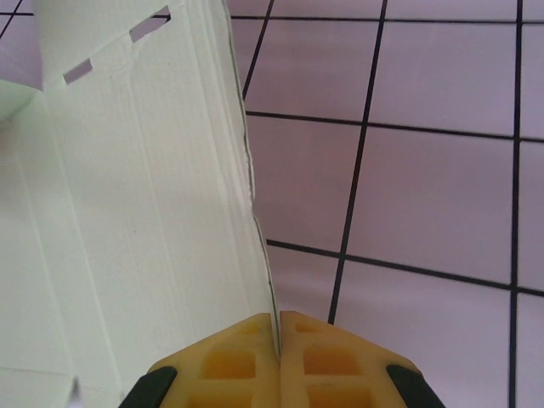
Of the two, the spot at pixel (444, 218) and the spot at pixel (353, 94), the one nearest the camera is the spot at pixel (444, 218).
The spot at pixel (114, 69) has a depth from the camera of 12.6 cm.
The spot at pixel (432, 156) has a depth from the camera of 23.0 cm.
From the viewpoint of this photo, the spot at pixel (535, 97) is 23.0 cm away.
Looking through the camera, the spot at pixel (333, 188) is about 23.6 cm away.
The distance from the spot at pixel (353, 94) to the spot at pixel (114, 69) is 18.3 cm.
From the lens, the spot at pixel (345, 306) is about 20.9 cm away.
